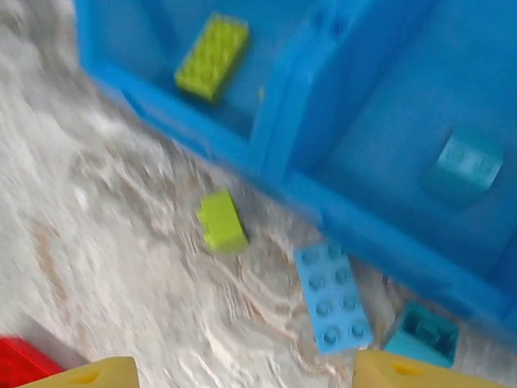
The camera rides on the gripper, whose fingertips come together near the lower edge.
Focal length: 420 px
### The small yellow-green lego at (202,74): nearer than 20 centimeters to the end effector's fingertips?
No

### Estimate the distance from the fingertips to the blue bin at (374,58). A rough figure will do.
22 centimeters

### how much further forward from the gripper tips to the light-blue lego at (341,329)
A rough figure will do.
12 centimeters

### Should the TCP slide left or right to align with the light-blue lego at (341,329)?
Right

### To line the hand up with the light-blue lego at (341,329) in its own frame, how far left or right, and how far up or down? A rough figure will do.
Right: 6 centimeters / down: 9 centimeters

